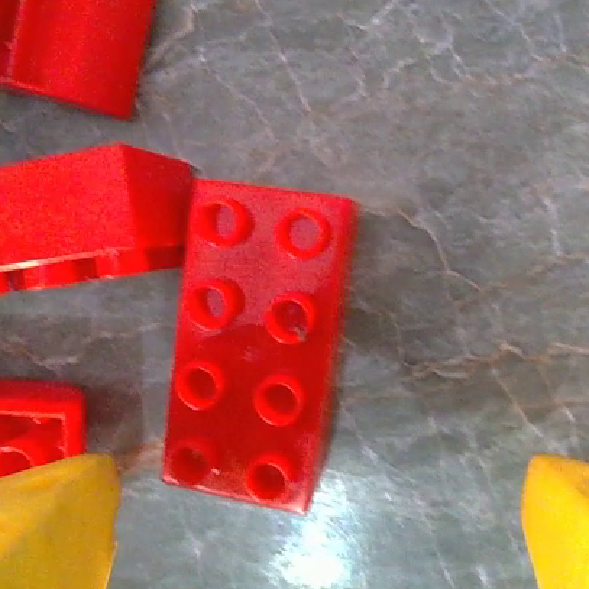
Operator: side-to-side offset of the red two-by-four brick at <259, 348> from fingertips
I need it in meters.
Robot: Left 0.012 m
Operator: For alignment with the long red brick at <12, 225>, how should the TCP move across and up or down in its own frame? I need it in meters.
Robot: Left 0.058 m / up 0.034 m
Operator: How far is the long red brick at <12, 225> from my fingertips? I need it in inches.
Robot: Roughly 2.9 in
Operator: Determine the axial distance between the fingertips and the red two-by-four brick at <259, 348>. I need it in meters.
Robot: Roughly 0.024 m
